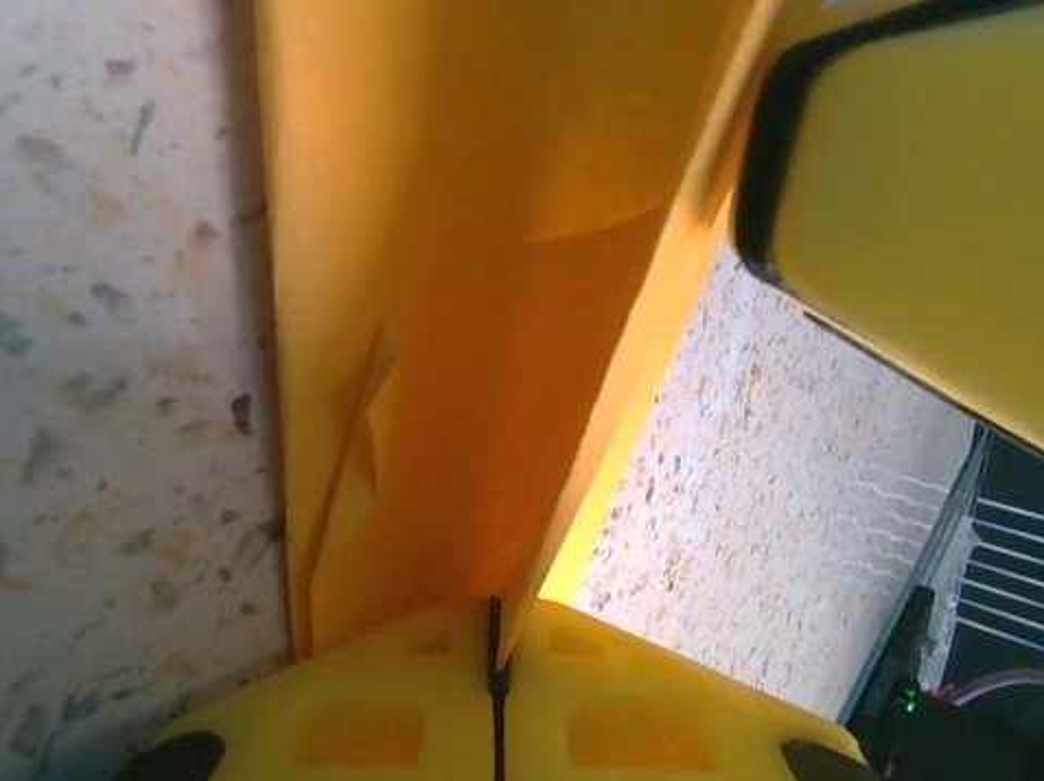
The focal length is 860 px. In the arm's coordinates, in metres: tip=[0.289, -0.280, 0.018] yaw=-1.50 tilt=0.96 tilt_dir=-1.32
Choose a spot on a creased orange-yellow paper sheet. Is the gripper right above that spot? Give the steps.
Creased orange-yellow paper sheet: pixel (524, 5)
Spot straight below the gripper: (444, 618)
Offset right in the image ≈ 0.002 m
Offset up in the image ≈ 0.065 m
Image right, in the arm's axes = (cos(yaw), sin(yaw)) = (cos(-1.50), sin(-1.50)) = (0.071, -0.997)
Image up, in the arm's axes = (-sin(yaw), cos(yaw)) = (0.997, 0.071)
Move = offset right * image right + offset up * image up = 0.002 * (0.071, -0.997) + 0.065 * (0.997, 0.071) = (0.065, 0.003) m
New position = tip + move = (0.289, -0.280) + (0.065, 0.003) = (0.354, -0.277) m
Distance to move = sqrt(0.065^2 + 0.003^2) = 0.065 m
Lined up (within 0.02 m)? 0.065 >= 0.02, so no
